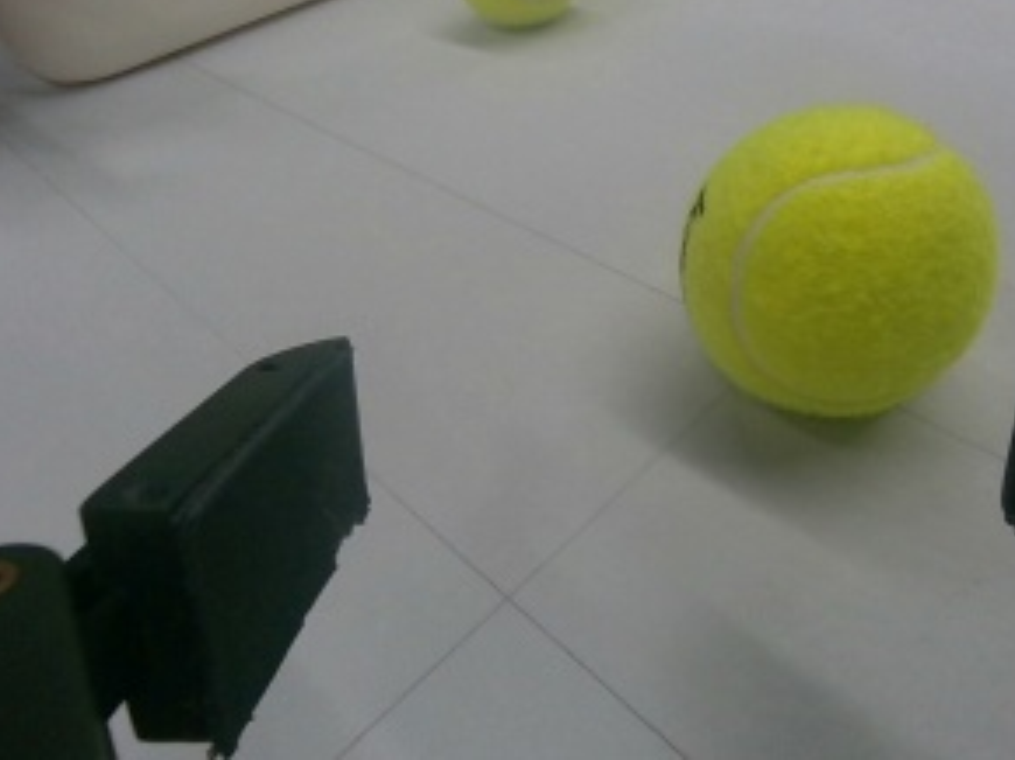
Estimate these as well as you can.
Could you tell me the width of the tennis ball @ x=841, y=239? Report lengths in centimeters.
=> 6.1 cm
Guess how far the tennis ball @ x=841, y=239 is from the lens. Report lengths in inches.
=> 5.5 in
